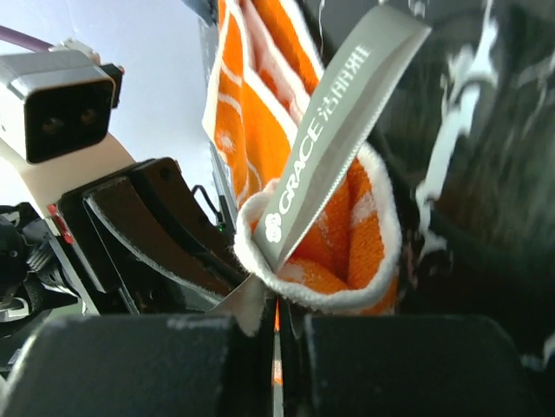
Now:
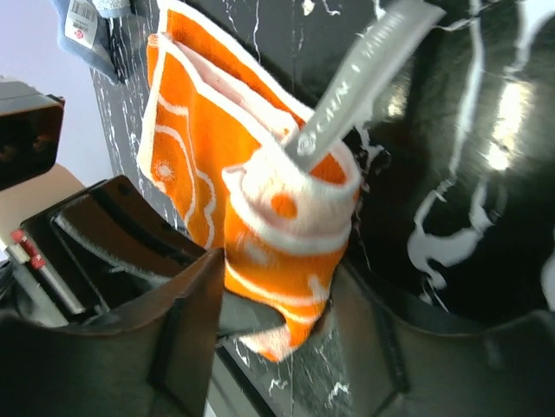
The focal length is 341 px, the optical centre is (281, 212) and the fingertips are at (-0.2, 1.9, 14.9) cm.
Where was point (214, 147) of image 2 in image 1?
[262, 146]
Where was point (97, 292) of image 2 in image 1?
[120, 276]
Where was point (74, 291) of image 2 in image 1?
[96, 272]
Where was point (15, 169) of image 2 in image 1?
[60, 142]
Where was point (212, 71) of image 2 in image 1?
[269, 51]
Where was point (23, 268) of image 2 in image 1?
[56, 241]
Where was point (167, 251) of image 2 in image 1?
[196, 249]
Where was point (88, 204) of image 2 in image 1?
[124, 188]
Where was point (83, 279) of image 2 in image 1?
[109, 261]
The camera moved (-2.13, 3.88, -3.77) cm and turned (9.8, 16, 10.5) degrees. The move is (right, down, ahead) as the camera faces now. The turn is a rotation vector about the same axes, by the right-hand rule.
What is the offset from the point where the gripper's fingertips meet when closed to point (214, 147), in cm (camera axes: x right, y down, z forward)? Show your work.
In image 1: (262, 146)
Lens distortion: small
Without the rotation = (262, 146) rotated by (-9.8, -16, -10.5) degrees = (157, 217)
Disparity in y = 217 − 147 = 70 px
Pixels from centre = 217 − 212 = 5 px
Depth = (focal length × move down − pixels from centre × move ahead) ÷ disparity = (341 × 3.88 − 5 × (-3.77)) ÷ 70 = (1323.08 − (-18.85)) ÷ 70 = 1341.93 ÷ 70 = 19.2 cm
Right of the camera = (x − centre x) × depth ÷ focal length = (214 − 281) × 19.2 ÷ 341 = -3.8 cm
Down from the camera = (y − centre y) × depth ÷ focal length = (147 − 212) × 19.2 ÷ 341 = -3.7 cm
Offset = (right, down, depth) − fingertips = (-3.8, -3.7, 19.2) − (-0.2, 1.9, 14.9) = (-3.6, -5.6, 4.3) cm
Would closing now pinch that exact spot? no
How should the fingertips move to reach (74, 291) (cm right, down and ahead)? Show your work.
In image 1: (96, 272)
Lens distortion: small
Without the rotation = (96, 272) rotated by (-9.8, -16, -10.5) degrees = (-46, 411)
Disparity in x = -46 − 74 = -120 px
Pixels from centre = -46 − 281 = -327 px
Depth = (focal length × move right − pixels from centre × move ahead) ÷ disparity = (341 × (-2.13) − (-327) × (-3.77)) ÷ (-120) = (-726.33 − 1232.79) ÷ (-120) = -1959.12 ÷ (-120) = 16.3 cm
Right of the camera = (x − centre x) × depth ÷ focal length = (74 − 281) × 16.3 ÷ 341 = -9.9 cm
Down from the camera = (y − centre y) × depth ÷ focal length = (291 − 212) × 16.3 ÷ 341 = 3.8 cm
Offset = (right, down, depth) − fingertips = (-9.9, 3.8, 16.3) − (-0.2, 1.9, 14.9) = (-9.7, 1.9, 1.4) cm
Would closing now pinch that exact spot? no
